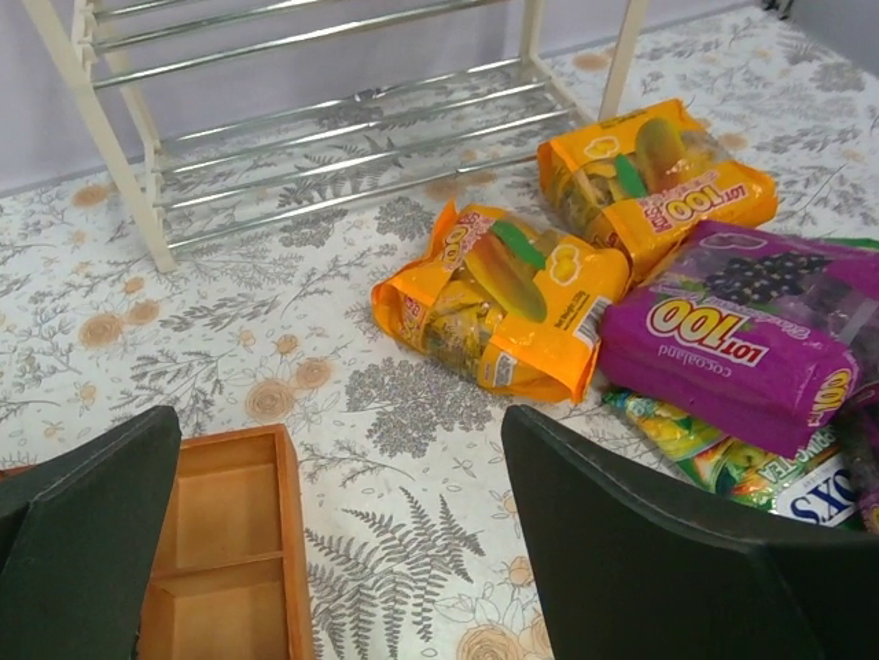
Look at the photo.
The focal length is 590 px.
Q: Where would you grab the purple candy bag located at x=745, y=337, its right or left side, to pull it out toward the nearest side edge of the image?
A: Right.
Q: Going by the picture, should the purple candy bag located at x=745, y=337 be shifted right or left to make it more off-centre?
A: Right.
